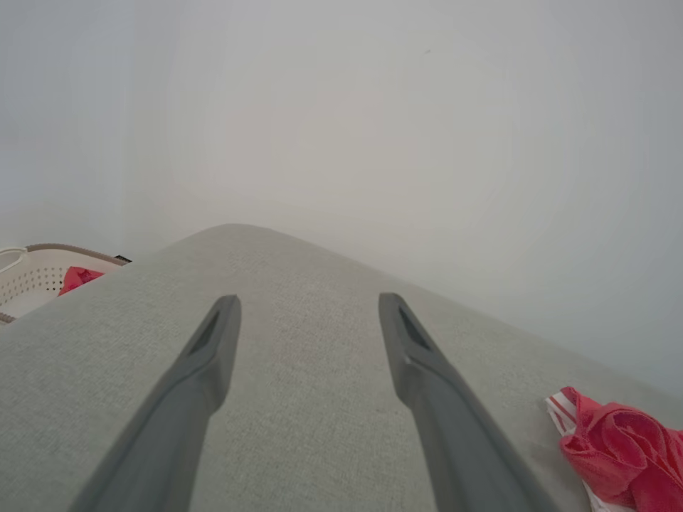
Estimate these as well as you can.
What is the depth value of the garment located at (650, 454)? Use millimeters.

258 millimeters.

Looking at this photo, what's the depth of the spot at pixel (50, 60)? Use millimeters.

519 millimeters.

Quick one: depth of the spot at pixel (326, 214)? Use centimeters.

63.0 centimeters.

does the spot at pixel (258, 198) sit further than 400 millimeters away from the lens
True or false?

True.

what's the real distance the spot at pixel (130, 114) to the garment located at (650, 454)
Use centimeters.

87.8 centimeters.

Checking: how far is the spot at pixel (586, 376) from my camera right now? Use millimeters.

393 millimeters.

